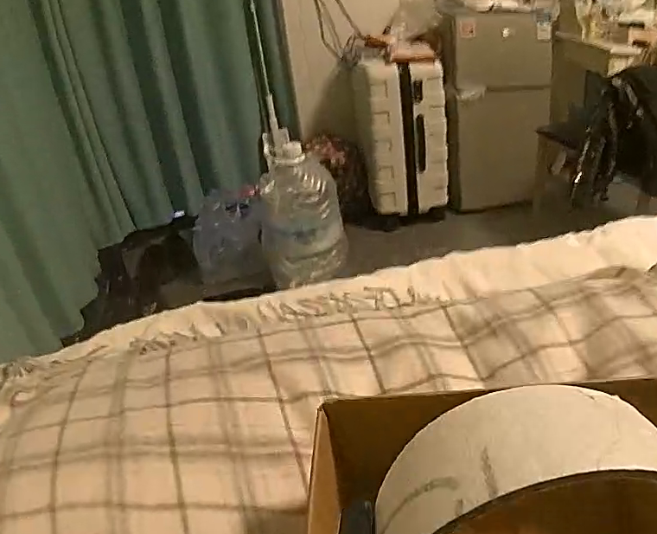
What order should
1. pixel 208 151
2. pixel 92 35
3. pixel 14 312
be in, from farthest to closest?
pixel 208 151 > pixel 92 35 > pixel 14 312

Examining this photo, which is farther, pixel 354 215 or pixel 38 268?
pixel 354 215

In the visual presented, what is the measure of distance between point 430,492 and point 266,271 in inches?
70.42

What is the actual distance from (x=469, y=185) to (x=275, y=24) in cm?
100.5

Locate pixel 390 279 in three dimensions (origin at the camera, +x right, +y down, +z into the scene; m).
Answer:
(0.080, 0.015, 0.688)

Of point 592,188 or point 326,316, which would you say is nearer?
point 326,316

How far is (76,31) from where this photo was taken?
5.991ft

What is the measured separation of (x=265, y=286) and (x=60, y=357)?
1204 millimetres

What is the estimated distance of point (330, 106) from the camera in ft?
7.16

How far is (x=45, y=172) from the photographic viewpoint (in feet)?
5.49

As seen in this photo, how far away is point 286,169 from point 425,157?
53.8cm

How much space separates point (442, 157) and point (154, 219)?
1262 millimetres

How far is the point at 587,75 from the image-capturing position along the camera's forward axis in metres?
1.86

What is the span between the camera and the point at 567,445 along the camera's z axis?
84mm

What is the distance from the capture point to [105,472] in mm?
334

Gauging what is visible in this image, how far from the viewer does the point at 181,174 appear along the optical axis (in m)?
2.22

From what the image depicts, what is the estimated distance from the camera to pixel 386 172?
1.91m

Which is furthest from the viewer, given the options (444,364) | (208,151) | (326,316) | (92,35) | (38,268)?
(208,151)

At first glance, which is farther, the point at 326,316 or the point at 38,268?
the point at 38,268

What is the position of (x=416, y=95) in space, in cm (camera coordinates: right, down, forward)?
(28.8, -60.2, 176.3)

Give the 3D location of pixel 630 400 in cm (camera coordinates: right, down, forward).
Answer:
(18.3, 7.4, 27.7)

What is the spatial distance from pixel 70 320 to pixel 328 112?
1303mm

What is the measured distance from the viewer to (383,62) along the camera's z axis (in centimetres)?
175.6
